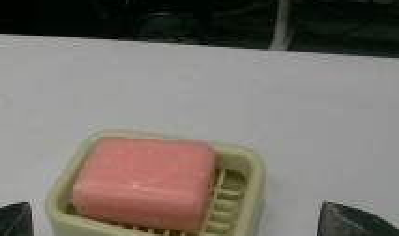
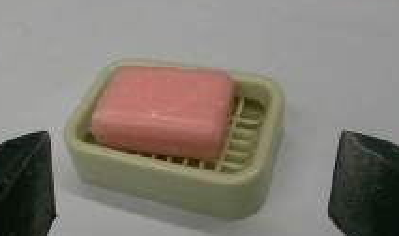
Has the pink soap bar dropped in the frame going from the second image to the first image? yes
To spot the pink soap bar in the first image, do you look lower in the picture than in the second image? yes
